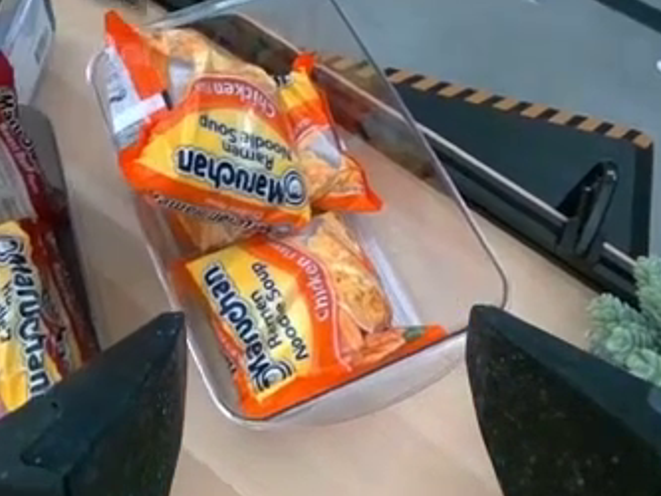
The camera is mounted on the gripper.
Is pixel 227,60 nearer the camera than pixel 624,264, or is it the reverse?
pixel 227,60

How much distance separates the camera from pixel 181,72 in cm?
34.2 cm

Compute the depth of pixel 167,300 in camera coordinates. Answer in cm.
41.7 cm

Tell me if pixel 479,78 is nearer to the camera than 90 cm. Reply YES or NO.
NO

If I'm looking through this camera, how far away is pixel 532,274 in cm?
45.2 cm

